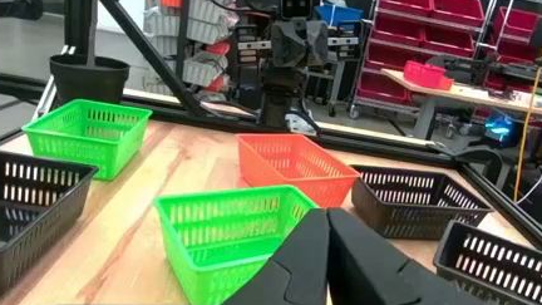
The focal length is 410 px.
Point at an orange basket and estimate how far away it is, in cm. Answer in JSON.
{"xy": [296, 152], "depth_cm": 60.9}
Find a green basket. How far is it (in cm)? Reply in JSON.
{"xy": [226, 227], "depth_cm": 40.2}
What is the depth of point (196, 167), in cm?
57.5
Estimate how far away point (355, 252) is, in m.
0.078
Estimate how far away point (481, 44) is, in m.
3.772
